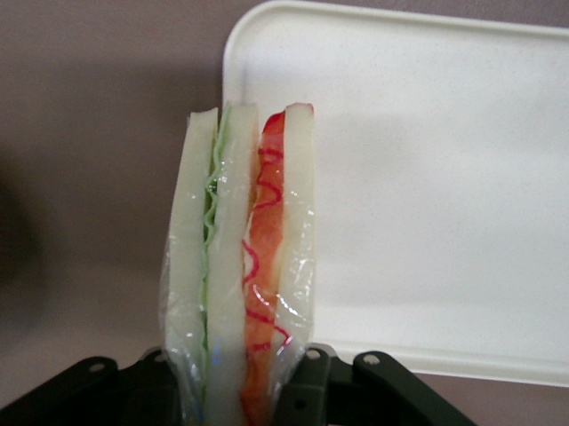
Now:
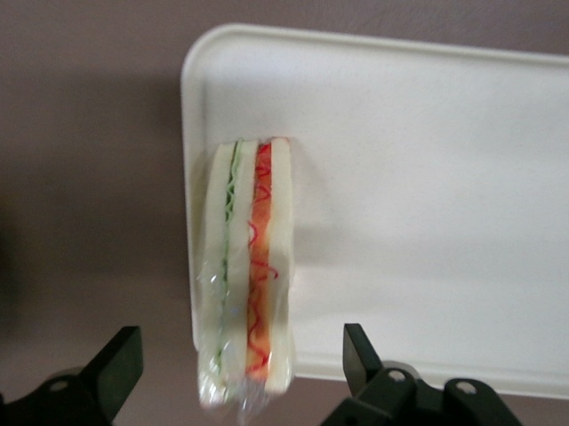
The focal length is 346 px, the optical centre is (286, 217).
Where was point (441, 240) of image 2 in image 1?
[479, 228]
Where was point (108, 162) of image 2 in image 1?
[142, 144]
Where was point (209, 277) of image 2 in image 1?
moved
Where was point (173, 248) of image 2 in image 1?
hidden
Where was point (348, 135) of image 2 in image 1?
[391, 118]
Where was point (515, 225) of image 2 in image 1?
[557, 214]
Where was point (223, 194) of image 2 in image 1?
moved
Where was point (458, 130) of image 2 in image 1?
[505, 113]
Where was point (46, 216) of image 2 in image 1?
[76, 199]
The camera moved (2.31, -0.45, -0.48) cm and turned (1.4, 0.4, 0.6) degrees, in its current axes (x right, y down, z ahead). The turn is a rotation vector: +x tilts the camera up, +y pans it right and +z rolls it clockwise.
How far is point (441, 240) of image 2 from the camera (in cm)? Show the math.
In image 1: (479, 228)
Lens distortion: small
With the camera's turn undone = (479, 228) rotated by (-1.4, -0.4, -0.6) degrees = (476, 234)
Shift in x = 476 - 441 = 35 px
Pixels from centre = 476 - 286 = 190 px
Depth = (focal length * move right - pixels from centre * move ahead) / shift = (346 * 2.31 - 190 * (-0.48)) / 35 = (799.26 - (-91.2)) / 35 = 890.46 / 35 = 25.4 cm
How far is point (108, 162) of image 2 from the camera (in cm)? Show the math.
In image 1: (142, 144)
Lens distortion: small
With the camera's turn undone = (142, 144) rotated by (-1.4, -0.4, -0.6) degrees = (139, 154)
Shift in x = 139 - 108 = 31 px
Pixels from centre = 139 - 286 = -147 px
Depth = (focal length * move right - pixels from centre * move ahead) / shift = (346 * 2.31 - (-147) * (-0.48)) / 31 = (799.26 - 70.56) / 31 = 728.7 / 31 = 23.5 cm
